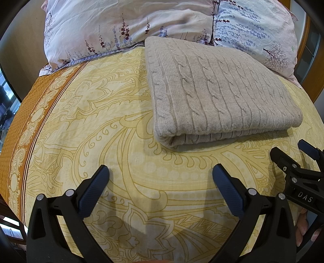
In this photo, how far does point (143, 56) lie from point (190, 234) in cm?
30.7

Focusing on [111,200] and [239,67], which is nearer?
[111,200]

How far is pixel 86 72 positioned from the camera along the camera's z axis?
22.3 centimetres

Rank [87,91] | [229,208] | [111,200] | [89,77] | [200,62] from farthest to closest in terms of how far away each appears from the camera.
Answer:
[89,77] > [87,91] > [200,62] > [111,200] > [229,208]

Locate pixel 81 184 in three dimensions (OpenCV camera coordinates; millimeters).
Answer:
(-60, 39, 73)

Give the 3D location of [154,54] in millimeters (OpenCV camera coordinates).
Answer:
(-9, -95, 132)

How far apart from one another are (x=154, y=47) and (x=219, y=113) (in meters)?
0.12

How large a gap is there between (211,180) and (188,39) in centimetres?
31.7

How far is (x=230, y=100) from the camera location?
0.11 m

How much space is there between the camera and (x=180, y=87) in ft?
0.35

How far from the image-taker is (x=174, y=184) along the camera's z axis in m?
0.10

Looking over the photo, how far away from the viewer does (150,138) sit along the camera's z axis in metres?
0.13

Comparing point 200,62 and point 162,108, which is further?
point 200,62

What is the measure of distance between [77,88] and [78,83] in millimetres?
19

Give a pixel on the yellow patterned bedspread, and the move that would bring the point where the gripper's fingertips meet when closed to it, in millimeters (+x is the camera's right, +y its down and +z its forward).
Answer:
(113, 129), offset (-55, -37, 6)

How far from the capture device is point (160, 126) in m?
0.09

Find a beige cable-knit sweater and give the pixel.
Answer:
(218, 95)

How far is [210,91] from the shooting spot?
11.1 centimetres

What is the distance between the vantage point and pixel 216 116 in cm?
10.0
